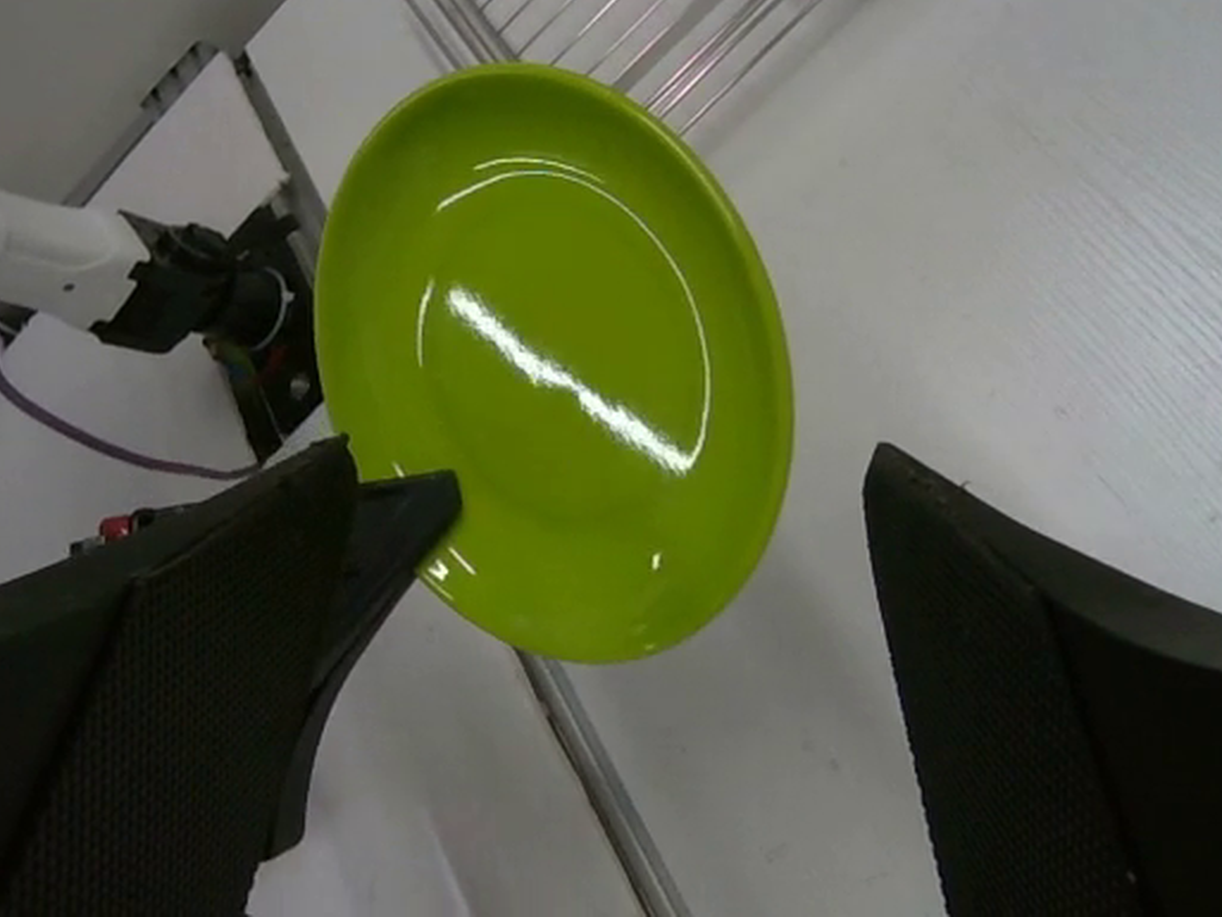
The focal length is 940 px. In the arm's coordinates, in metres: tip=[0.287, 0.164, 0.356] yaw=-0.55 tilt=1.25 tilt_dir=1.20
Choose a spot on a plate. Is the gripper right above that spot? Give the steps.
Plate: pixel (553, 346)
Spot straight below the gripper: (759, 519)
Error right in the image ≈ -0.057 m
Error up in the image ≈ 0.049 m
Image right, in the arm's axes = (cos(yaw), sin(yaw)) = (cos(-0.55), sin(-0.55)) = (0.853, -0.523)
Image up, in the arm's axes = (-sin(yaw), cos(yaw)) = (0.523, 0.853)
Move = error right · image right + error up · image up = -0.057 · (0.853, -0.523) + 0.049 · (0.523, 0.853) = (-0.023, 0.072) m
New position = tip + move = (0.287, 0.164) + (-0.023, 0.072) = (0.264, 0.236) m
Length of the move = √((-0.023)² + 0.072²) = 0.076 m
Lined up (within 0.02 m)? 0.076 ≥ 0.02, so no
